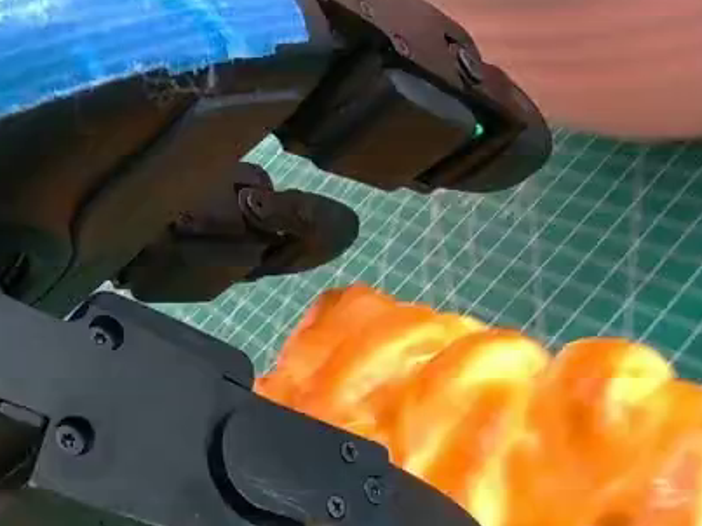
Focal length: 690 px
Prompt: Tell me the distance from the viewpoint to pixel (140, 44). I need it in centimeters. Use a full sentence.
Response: The depth of pixel (140, 44) is 6.1 cm.

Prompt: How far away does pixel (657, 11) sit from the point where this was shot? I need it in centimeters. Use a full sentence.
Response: From where the picture was taken, pixel (657, 11) is about 15.1 cm away.

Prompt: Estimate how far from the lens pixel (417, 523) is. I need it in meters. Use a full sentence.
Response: From the viewpoint of this photo, pixel (417, 523) is 0.094 m away.

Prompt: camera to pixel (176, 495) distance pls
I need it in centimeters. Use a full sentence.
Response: The range from the camera to pixel (176, 495) is 7.0 cm.

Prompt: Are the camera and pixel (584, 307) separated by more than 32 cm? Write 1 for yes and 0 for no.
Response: 0

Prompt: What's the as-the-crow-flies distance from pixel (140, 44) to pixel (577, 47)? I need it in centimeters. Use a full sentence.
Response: The direct distance between pixel (140, 44) and pixel (577, 47) works out to 13.1 cm.

